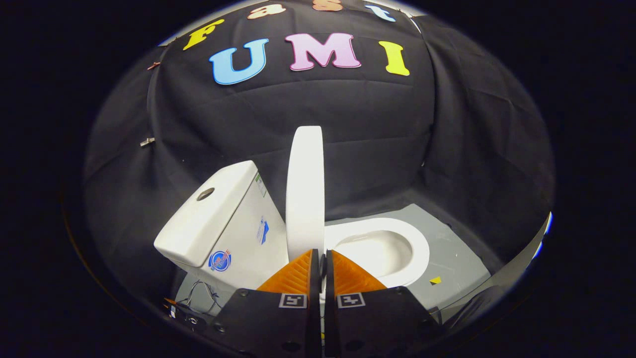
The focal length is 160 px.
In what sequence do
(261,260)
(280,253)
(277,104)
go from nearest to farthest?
(261,260) < (280,253) < (277,104)

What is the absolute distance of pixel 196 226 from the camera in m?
0.201

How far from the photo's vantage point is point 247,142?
81.1cm

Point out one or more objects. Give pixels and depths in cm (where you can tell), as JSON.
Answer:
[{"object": "white oval toilet lid", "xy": [304, 194]}, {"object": "round flush button", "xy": [204, 194], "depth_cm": 32.7}, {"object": "small yellow marker", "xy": [435, 280]}, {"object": "pale grey floor panel", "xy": [457, 258]}]

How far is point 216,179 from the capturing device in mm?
408

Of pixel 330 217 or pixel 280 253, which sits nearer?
pixel 280 253

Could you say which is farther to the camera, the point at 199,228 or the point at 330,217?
the point at 330,217

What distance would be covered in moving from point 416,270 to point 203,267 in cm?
59.1

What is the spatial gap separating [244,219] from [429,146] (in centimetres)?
131.3

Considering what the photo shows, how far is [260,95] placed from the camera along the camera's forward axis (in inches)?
26.14

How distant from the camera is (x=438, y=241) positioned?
91.7 cm

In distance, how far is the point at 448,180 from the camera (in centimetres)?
98.2

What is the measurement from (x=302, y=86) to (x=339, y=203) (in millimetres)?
948

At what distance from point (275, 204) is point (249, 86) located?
908 millimetres

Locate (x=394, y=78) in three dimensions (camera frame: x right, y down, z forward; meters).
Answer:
(0.425, -0.702, 0.676)

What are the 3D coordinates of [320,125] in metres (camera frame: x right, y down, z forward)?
(-0.010, -0.352, 0.831)

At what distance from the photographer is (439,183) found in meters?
1.083

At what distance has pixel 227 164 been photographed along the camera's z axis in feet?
2.829
